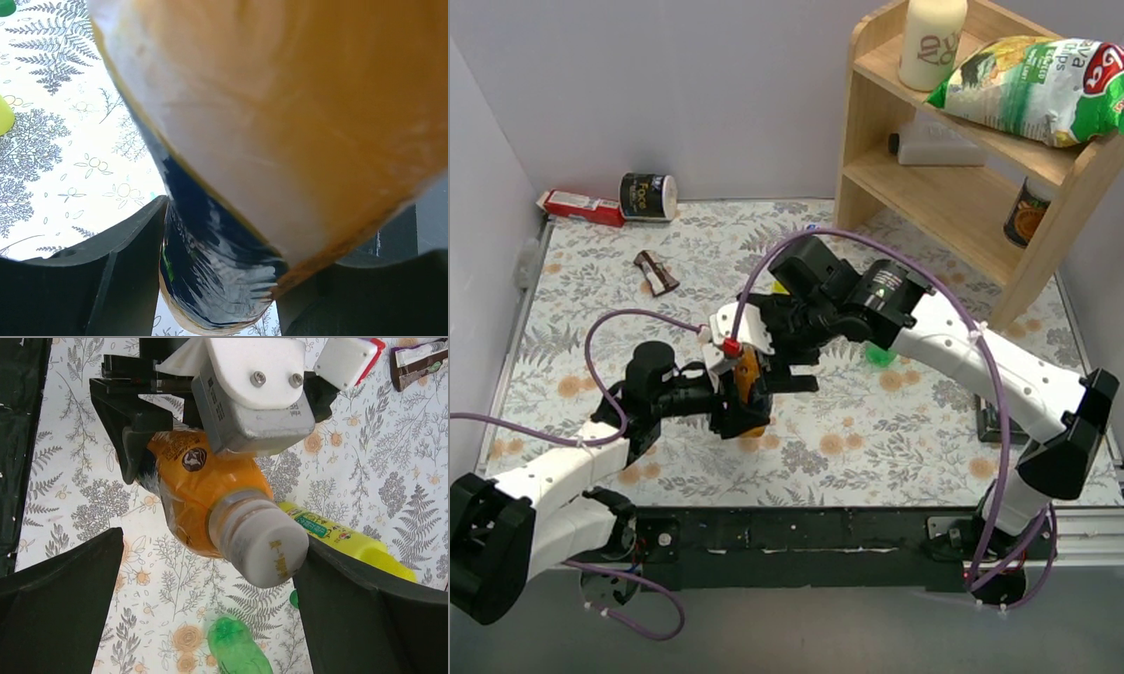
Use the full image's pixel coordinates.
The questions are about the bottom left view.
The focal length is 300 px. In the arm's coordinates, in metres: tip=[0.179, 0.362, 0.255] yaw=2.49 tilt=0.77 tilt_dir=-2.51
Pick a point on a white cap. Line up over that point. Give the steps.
White cap: at (268, 546)
Going straight down, the gripper lands at: (204, 534)
Gap right in the image ≈ 0.012 m
Gap up in the image ≈ 0.007 m, ignoring height (the point only appears below the landing spot because of the viewpoint)
Image right, in the arm's axes = (cos(yaw), sin(yaw)) = (cos(2.49), sin(2.49)) = (-0.795, 0.606)
Image up, in the arm's axes = (-sin(yaw), cos(yaw)) = (-0.606, -0.795)
Move = gap right * image right + gap up * image up = 0.012 * (-0.795, 0.606) + 0.007 * (-0.606, -0.795) = (-0.014, 0.002) m
Target = tip + move = (0.179, 0.362) + (-0.014, 0.002) = (0.165, 0.364) m
Distance to move = sqrt((-0.014)^2 + 0.002^2) = 0.014 m
Lined up already (within 0.02 m)? 0.014 < 0.02, so yes
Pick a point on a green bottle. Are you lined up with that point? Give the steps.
Green bottle: at (237, 645)
Going straight down, the gripper lands at: (204, 534)
Gap right in the image ≈ 0.087 m
Gap up in the image ≈ -0.200 m
Image right, in the arm's axes = (cos(yaw), sin(yaw)) = (cos(2.49), sin(2.49)) = (-0.795, 0.606)
Image up, in the arm's axes = (-sin(yaw), cos(yaw)) = (-0.606, -0.795)
Move = gap right * image right + gap up * image up = 0.087 * (-0.795, 0.606) + (-0.200) * (-0.606, -0.795) = (0.052, 0.212) m
Target = tip + move = (0.179, 0.362) + (0.052, 0.212) = (0.231, 0.574) m
Distance to move = sqrt(0.052^2 + 0.212^2) = 0.218 m
Lined up (within 0.02 m)? 0.218 >= 0.02, so no
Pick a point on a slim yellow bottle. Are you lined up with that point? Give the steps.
Slim yellow bottle: at (343, 538)
Going straight down, the gripper lands at: (204, 534)
Gap right in the image ≈ 0.165 m
Gap up in the image ≈ -0.043 m
Image right, in the arm's axes = (cos(yaw), sin(yaw)) = (cos(2.49), sin(2.49)) = (-0.795, 0.606)
Image up, in the arm's axes = (-sin(yaw), cos(yaw)) = (-0.606, -0.795)
Move = gap right * image right + gap up * image up = 0.165 * (-0.795, 0.606) + (-0.043) * (-0.606, -0.795) = (-0.105, 0.134) m
Target = tip + move = (0.179, 0.362) + (-0.105, 0.134) = (0.074, 0.496) m
Distance to move = sqrt((-0.105)^2 + 0.134^2) = 0.170 m
Lined up (within 0.02 m)? 0.170 >= 0.02, so no
